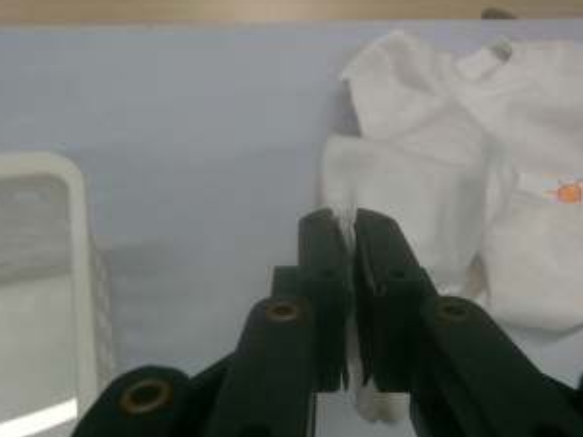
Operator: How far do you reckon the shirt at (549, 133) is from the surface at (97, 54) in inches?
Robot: approx. 13.3 inches
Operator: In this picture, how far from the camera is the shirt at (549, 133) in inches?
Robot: approx. 12.5 inches
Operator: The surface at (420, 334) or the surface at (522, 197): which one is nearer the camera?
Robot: the surface at (420, 334)
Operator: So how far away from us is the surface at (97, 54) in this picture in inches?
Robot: approx. 11.2 inches
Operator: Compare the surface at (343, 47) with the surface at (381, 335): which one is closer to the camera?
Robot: the surface at (381, 335)
